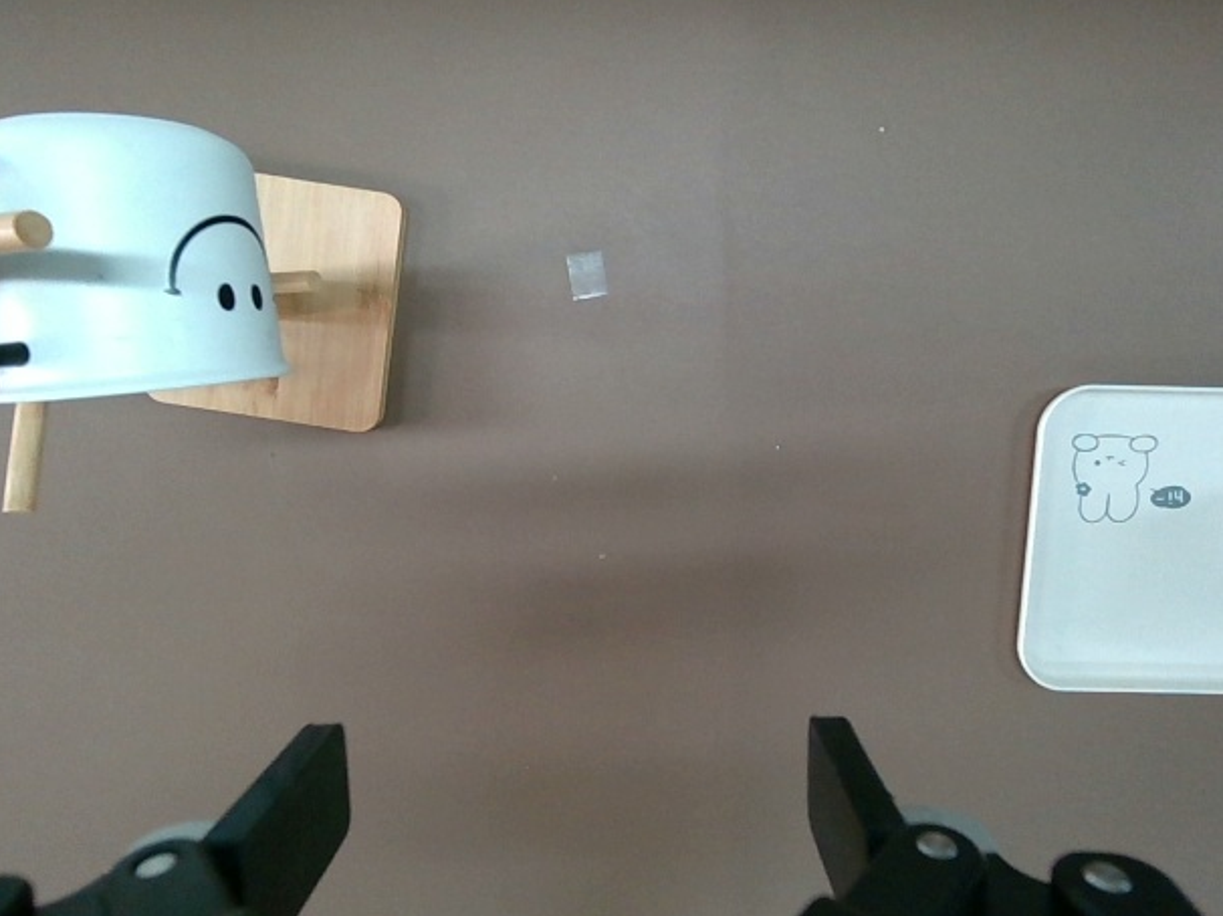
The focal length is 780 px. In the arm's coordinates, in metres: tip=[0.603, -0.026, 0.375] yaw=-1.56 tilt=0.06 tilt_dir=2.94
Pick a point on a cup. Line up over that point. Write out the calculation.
Cup: at (122, 253)
Where the gripper would land: (625, 449)
Offset right in the picture ≈ -0.151 m
Offset up in the picture ≈ 0.112 m
Picture right, in the arm's axes = (cos(yaw), sin(yaw)) = (cos(-1.56), sin(-1.56)) = (0.011, -1.000)
Picture up, in the arm's axes = (-sin(yaw), cos(yaw)) = (1.000, 0.011)
Move = offset right · picture right + offset up · picture up = -0.151 · (0.011, -1.000) + 0.112 · (1.000, 0.011) = (0.110, 0.152) m
Goal = tip + move = (0.603, -0.026) + (0.110, 0.152) = (0.713, 0.126) m
Distance to move = √(0.110² + 0.152²) = 0.188 m
Lined up already (within 0.02 m)? 0.188 ≥ 0.02, so no
